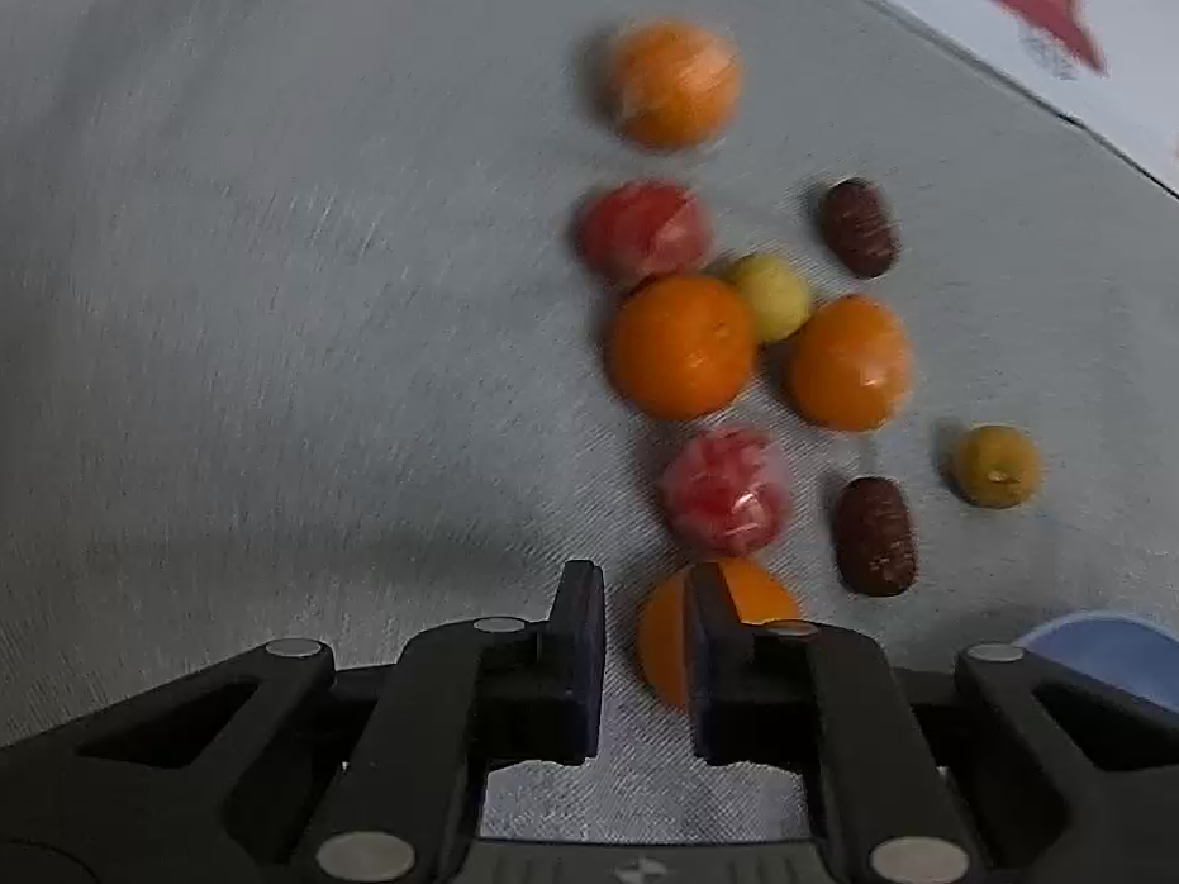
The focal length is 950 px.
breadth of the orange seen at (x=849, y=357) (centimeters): 3.6
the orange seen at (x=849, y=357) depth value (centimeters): 25.9
